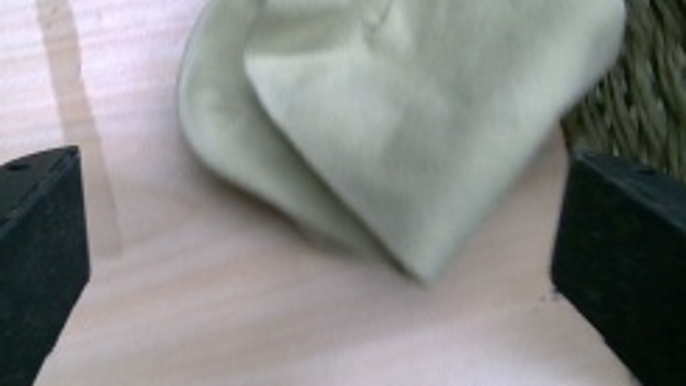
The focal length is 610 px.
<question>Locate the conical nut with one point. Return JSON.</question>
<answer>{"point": null}</answer>
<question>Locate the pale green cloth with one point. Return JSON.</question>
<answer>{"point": [393, 90]}</answer>
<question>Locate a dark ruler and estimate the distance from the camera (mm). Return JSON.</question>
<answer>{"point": null, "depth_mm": null}</answer>
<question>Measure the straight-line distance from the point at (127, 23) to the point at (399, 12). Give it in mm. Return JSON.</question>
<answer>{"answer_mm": 83}</answer>
